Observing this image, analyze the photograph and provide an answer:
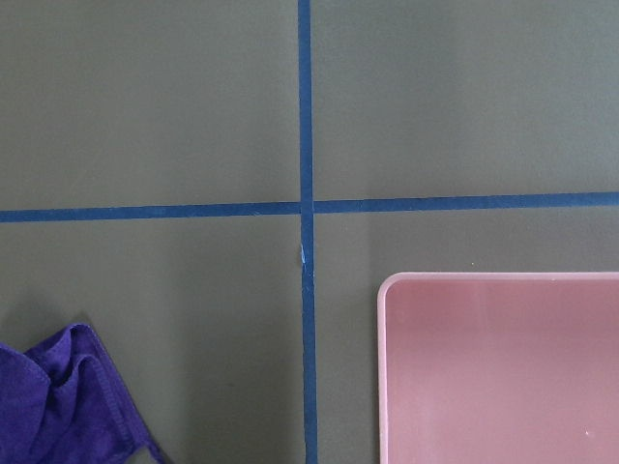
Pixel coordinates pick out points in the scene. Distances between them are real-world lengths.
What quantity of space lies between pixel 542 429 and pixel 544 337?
0.068m

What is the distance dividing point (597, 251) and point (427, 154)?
14.8 cm

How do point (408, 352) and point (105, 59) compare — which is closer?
point (408, 352)

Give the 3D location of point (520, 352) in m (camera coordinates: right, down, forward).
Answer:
(0.159, 0.092, 0.338)

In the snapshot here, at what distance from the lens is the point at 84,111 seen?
1.230 feet

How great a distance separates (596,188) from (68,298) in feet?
1.411

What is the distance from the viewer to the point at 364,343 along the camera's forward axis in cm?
35.0

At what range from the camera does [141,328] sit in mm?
364

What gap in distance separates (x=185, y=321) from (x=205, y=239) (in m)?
0.068

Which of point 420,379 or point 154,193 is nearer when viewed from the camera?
point 420,379

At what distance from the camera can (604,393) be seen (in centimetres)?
33.1

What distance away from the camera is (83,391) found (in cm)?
35.8

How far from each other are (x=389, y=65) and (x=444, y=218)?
0.131m

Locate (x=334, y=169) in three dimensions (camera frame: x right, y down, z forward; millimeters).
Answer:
(19, -49, 358)

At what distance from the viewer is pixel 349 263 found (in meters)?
0.354

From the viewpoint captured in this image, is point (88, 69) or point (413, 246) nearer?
point (413, 246)

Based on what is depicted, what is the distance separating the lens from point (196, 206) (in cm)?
36.5

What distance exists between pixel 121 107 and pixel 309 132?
6.25 inches

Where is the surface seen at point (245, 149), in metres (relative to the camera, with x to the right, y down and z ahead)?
(-0.053, -0.066, 0.364)

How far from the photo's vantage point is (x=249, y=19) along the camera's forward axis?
1.207 feet

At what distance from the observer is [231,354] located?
0.358 metres
